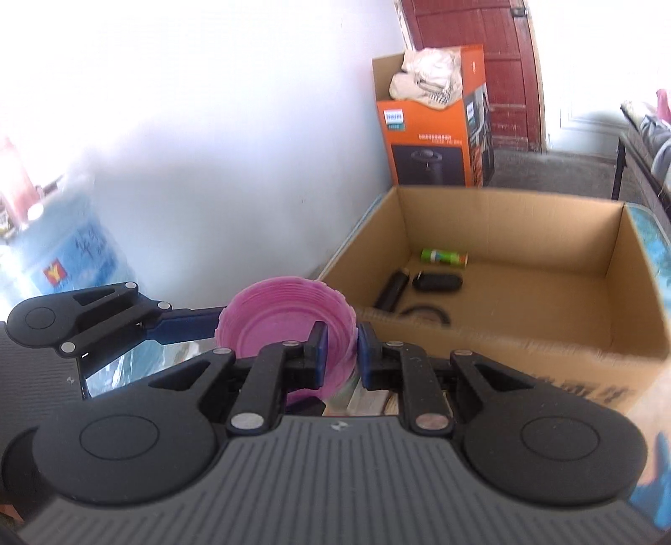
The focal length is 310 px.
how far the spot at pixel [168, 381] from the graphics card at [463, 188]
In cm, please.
No graphics card in this image

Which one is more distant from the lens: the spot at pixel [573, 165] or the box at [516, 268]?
The spot at pixel [573, 165]

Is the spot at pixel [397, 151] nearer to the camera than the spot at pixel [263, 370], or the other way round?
The spot at pixel [263, 370]

